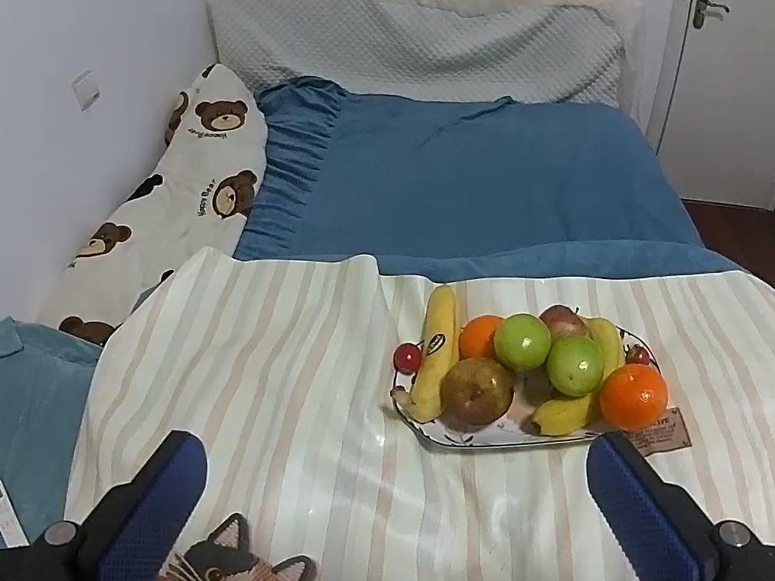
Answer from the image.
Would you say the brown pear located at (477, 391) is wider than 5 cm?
Yes.
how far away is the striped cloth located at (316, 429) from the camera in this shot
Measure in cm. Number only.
38.5
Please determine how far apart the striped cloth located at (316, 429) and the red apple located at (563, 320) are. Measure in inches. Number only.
9.6
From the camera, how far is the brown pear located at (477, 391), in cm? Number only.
37.6
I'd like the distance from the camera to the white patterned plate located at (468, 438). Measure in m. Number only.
0.384
